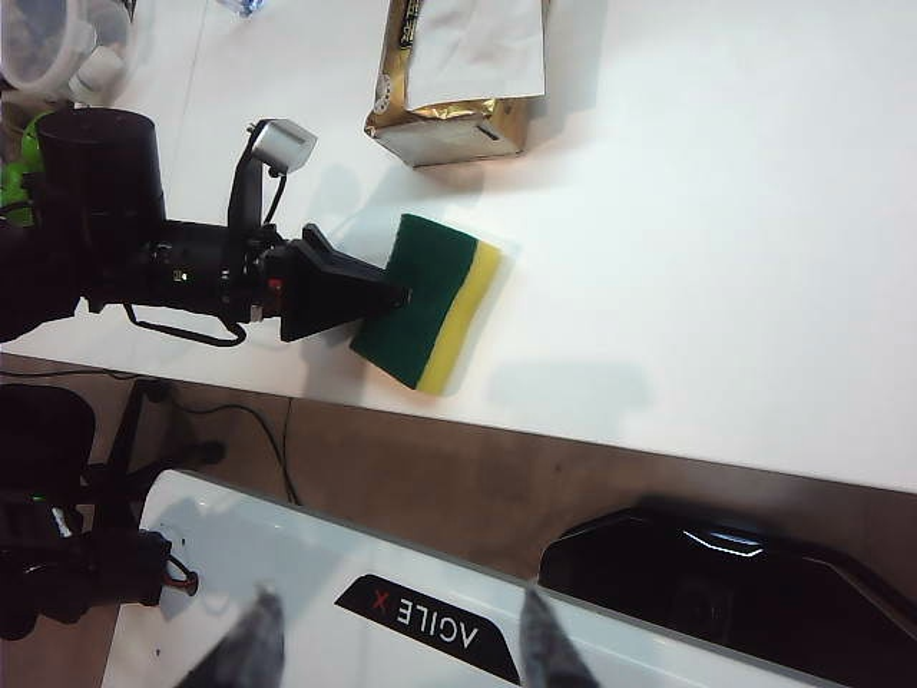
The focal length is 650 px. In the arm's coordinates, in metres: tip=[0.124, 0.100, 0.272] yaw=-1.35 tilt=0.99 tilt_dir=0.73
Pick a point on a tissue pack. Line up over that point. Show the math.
Tissue pack: at (463, 129)
Where the gripper would land: (790, 553)
Error right in the image ≈ -0.149 m
Error up in the image ≈ 0.244 m
Image right, in the arm's axes = (cos(yaw), sin(yaw)) = (cos(-1.35), sin(-1.35)) = (0.219, -0.976)
Image up, in the arm's axes = (-sin(yaw), cos(yaw)) = (0.976, 0.219)
Move = error right · image right + error up · image up = -0.149 · (0.219, -0.976) + 0.244 · (0.976, 0.219) = (0.206, 0.199) m
New position = tip + move = (0.124, 0.100) + (0.206, 0.199) = (0.330, 0.299) m
Length of the move = √(0.206² + 0.199²) = 0.286 m
Lined up already (within 0.02 m)? 0.286 ≥ 0.02, so no
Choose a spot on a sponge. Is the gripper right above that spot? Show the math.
Sponge: at (447, 268)
Where the gripper would land: (790, 553)
Error right in the image ≈ -0.174 m
Error up in the image ≈ 0.163 m
Image right, in the arm's axes = (cos(yaw), sin(yaw)) = (cos(-1.35), sin(-1.35)) = (0.219, -0.976)
Image up, in the arm's axes = (-sin(yaw), cos(yaw)) = (0.976, 0.219)
Move = error right · image right + error up · image up = -0.174 · (0.219, -0.976) + 0.163 · (0.976, 0.219) = (0.121, 0.206) m
New position = tip + move = (0.124, 0.100) + (0.121, 0.206) = (0.245, 0.306) m
Length of the move = √(0.121² + 0.206²) = 0.239 m
Lined up (within 0.02 m)? 0.239 ≥ 0.02, so no
